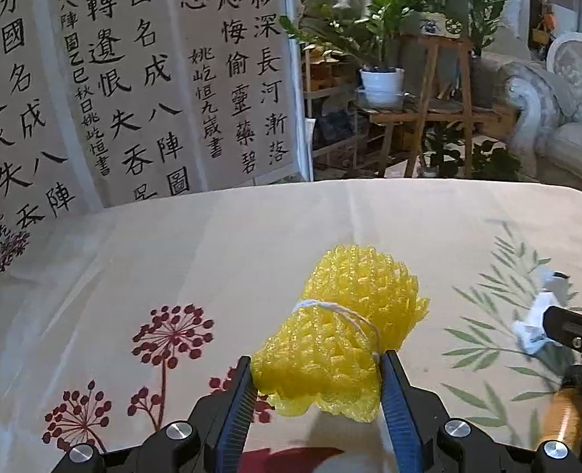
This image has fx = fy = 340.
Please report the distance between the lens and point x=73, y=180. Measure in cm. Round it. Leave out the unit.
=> 68
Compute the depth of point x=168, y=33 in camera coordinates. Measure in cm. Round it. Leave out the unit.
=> 67
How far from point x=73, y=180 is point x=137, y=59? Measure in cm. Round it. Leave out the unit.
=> 31
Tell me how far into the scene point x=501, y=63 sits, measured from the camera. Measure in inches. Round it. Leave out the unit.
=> 50
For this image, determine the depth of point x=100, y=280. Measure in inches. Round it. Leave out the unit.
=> 10
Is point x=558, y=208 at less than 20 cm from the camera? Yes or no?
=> No
